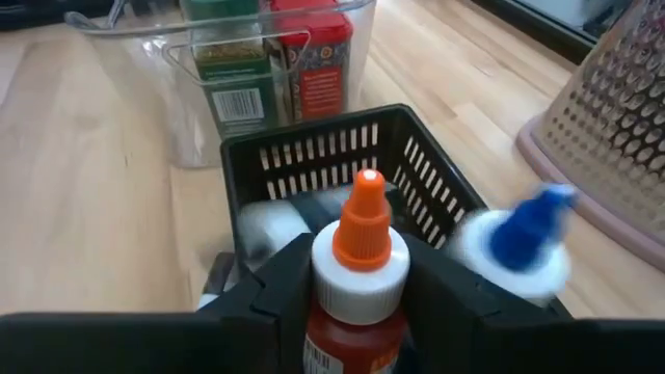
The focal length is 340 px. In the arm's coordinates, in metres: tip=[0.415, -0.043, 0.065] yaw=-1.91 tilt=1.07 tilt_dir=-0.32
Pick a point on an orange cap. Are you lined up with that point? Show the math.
Orange cap: pixel (363, 234)
Spot straight below the gripper: (362, 246)
Offset right in the picture ≈ -0.002 m
Offset up in the picture ≈ -0.013 m (measured parallel to the ground, though from here the point appears above the landing spot)
Picture right, in the arm's axes = (cos(yaw), sin(yaw)) = (cos(-1.91), sin(-1.91)) = (-0.333, -0.943)
Picture up, in the arm's axes = (-sin(yaw), cos(yaw)) = (0.943, -0.333)
Move = offset right × picture right + offset up × picture up = -0.002 × (-0.333, -0.943) + (-0.013) × (0.943, -0.333) = (-0.012, 0.006) m
Goal = tip + move = (0.415, -0.043) + (-0.012, 0.006) = (0.403, -0.037) m
Distance to move = √((-0.012)² + 0.006²) = 0.013 m
Lined up (within 0.02 m)? 0.013 < 0.02, so yes
